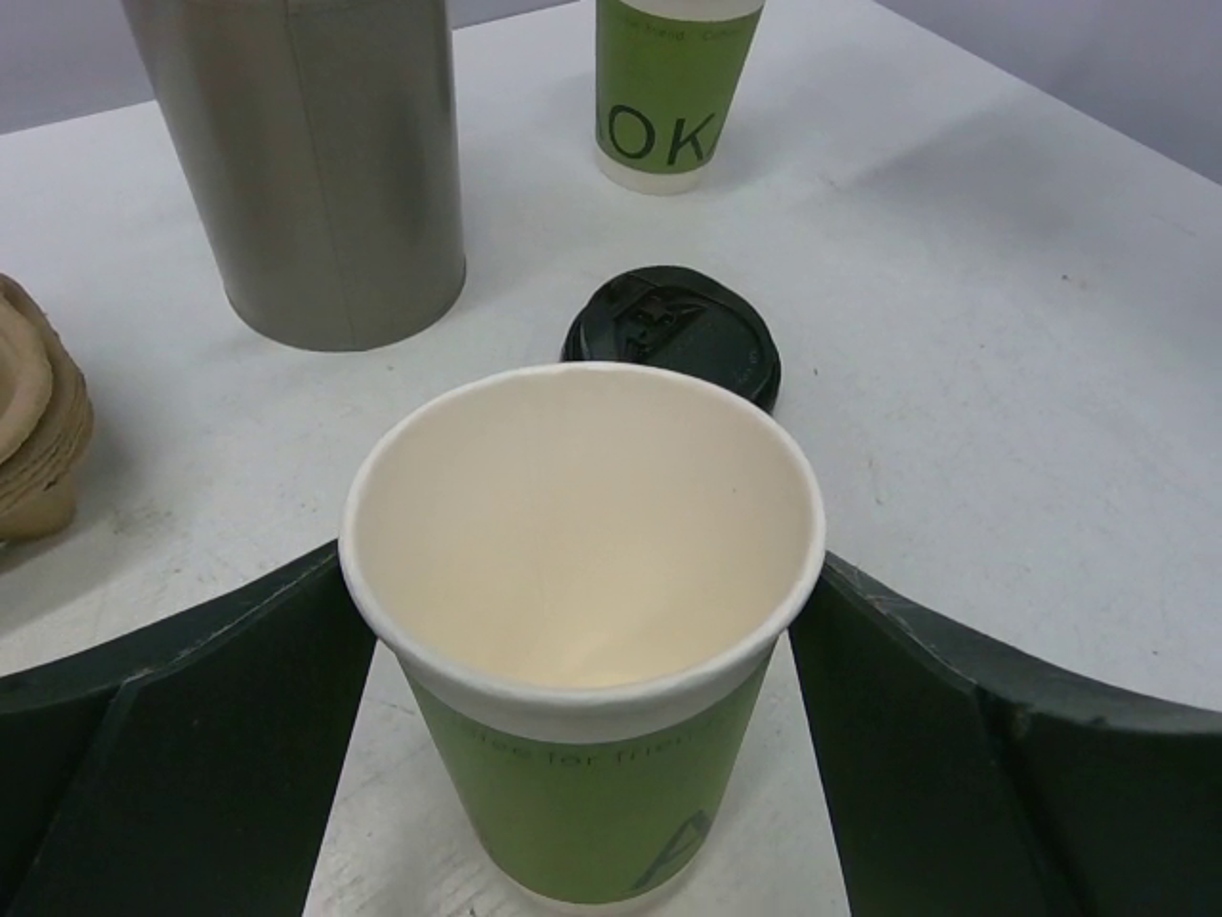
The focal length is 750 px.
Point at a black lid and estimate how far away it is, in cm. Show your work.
Position in the image: (655, 316)
Edge pixels: (589, 305), (778, 352)
Apparent size = √((778 - 589)² + (352 - 305)²) = 195 px
Real size ≈ 7.8 cm
Distance from the camera = focal length × real size / apparent size = 750 × 7.8 / 195 = 30.0 cm
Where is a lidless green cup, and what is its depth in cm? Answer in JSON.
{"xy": [583, 543], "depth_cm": 17.8}
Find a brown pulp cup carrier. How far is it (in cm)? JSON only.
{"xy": [44, 400], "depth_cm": 20.3}
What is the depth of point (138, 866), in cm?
7.5
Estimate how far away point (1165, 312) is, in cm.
38.9
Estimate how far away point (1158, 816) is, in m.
0.05
